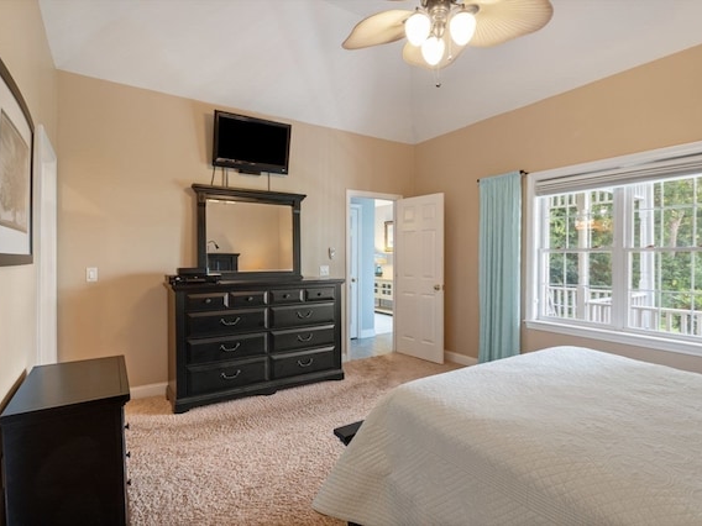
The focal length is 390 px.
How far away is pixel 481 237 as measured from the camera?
4.21 m

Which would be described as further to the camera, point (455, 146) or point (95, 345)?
point (455, 146)

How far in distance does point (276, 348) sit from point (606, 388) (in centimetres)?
264

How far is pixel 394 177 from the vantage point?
5089mm

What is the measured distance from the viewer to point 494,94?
3979mm

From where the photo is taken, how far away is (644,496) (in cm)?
96

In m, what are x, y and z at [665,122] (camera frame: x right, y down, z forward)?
(2.42, -1.08, 2.94)

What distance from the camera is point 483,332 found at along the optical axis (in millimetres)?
4199

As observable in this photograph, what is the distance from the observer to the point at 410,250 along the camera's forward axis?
4.86 meters

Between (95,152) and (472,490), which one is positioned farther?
(95,152)

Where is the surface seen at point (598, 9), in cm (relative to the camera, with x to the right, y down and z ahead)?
(190, -194, 292)

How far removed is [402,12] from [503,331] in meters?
3.13

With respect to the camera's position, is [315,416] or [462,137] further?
[462,137]

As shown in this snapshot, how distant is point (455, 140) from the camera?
4.62 m

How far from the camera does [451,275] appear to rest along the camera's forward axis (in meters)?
4.70

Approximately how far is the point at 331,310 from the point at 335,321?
122 millimetres

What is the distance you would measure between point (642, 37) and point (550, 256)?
1.93 metres

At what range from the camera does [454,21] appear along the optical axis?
182 centimetres

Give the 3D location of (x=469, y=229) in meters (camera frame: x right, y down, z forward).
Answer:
(1.38, -0.40, 4.47)

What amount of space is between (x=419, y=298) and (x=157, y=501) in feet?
11.2

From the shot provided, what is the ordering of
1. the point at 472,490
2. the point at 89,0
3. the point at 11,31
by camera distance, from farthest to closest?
the point at 89,0 → the point at 11,31 → the point at 472,490

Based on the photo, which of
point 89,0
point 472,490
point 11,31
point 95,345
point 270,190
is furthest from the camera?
point 270,190

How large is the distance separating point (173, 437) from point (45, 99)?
8.01 ft
